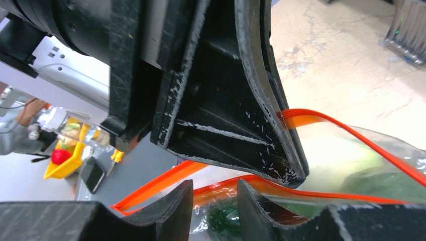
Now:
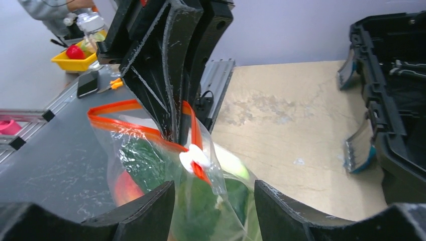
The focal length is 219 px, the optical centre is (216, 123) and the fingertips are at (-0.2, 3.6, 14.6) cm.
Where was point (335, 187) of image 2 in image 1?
[420, 88]
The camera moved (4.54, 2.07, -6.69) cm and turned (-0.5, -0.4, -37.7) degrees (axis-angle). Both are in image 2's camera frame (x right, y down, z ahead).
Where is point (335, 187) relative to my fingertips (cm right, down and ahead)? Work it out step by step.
Same point in image 1: (420, 88)
Lens distortion: small
With the camera's turn undone = (420, 88) rotated by (0.5, 0.4, 37.7) degrees = (402, 219)
Parallax in x = 402 - 335 = 67 px
Pixels from centre = 402 - 216 = 186 px
Depth = (focal length · move right - pixels from centre · move ahead) / parallax = (219 · 4.54 - 186 · (-6.69)) / 67 = (994.26 - (-1244.34)) / 67 = 2238.6 / 67 = 33.4 cm
Right of the camera ≈ 18.4 cm
Down from the camera ≈ 9.8 cm
Offset = (right, down, depth) - fingertips = (18.4, 9.8, 33.4) - (-0.2, 3.6, 14.6) = (18.6, 6.2, 18.8) cm
Between the fingers? no
